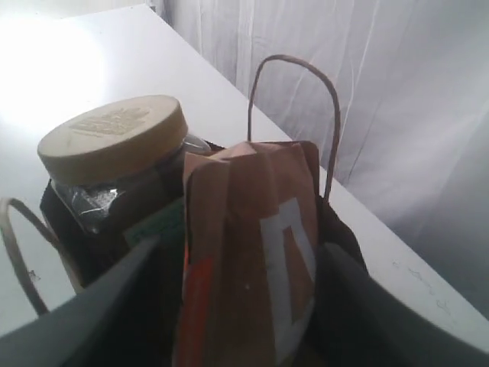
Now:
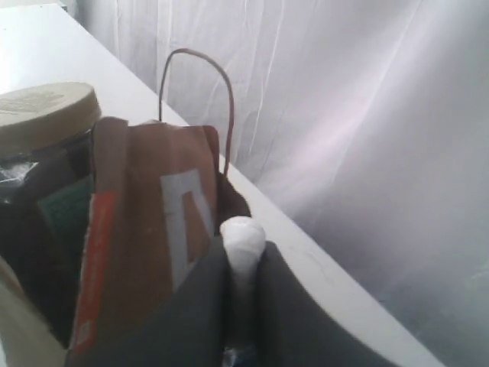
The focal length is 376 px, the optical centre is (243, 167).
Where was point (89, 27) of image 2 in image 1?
[174, 25]
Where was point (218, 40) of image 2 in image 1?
[303, 31]
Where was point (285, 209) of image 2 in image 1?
[382, 217]
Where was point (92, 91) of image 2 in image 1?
[178, 106]
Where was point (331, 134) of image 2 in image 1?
[440, 133]
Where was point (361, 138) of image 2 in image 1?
[482, 139]
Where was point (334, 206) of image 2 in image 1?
[442, 217]
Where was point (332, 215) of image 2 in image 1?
[439, 227]
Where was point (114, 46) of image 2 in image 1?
[195, 44]
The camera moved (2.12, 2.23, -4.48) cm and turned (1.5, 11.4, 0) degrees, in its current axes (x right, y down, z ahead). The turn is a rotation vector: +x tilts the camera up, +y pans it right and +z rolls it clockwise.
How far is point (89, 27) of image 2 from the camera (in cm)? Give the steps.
Match in image 1: (174, 25)
Lens distortion: small
Without the rotation = (174, 25) rotated by (-1.5, -11.4, 0) degrees = (94, 28)
Shift in x = 94 - 89 = 5 px, too small to triangulate
Depth ≈ 122.5 cm
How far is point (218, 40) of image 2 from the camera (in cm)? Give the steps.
Match in image 1: (303, 31)
Lens distortion: small
Without the rotation = (303, 31) rotated by (-1.5, -11.4, 0) degrees = (227, 44)
Shift in x = 227 - 218 = 9 px, too small to triangulate
Depth ≈ 77.3 cm
